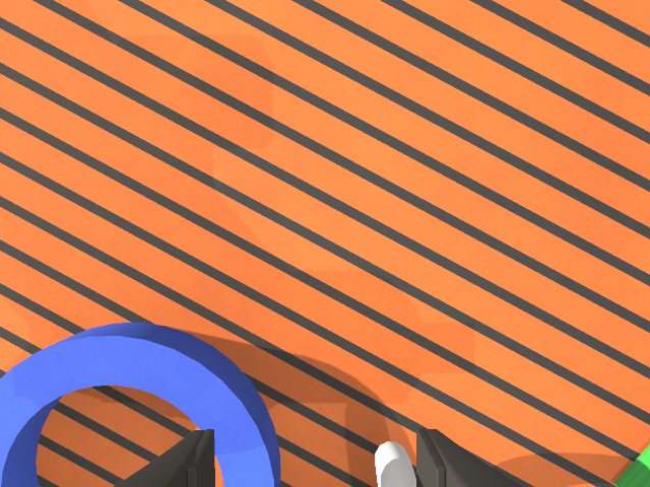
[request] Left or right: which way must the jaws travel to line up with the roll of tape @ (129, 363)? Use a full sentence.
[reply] For alignment with the roll of tape @ (129, 363), the direction of travel is left.
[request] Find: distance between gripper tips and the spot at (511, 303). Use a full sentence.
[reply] Measured from the fingertips, the spot at (511, 303) is 10.3 centimeters away.
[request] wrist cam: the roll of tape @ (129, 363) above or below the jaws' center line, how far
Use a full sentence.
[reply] The gripper's vertical error to the roll of tape @ (129, 363), expressed in its own frame, is 1.2 centimeters up.
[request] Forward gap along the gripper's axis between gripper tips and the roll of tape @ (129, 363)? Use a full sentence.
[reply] The approach depth from the fingertips to the roll of tape @ (129, 363) is about 4.8 centimeters.
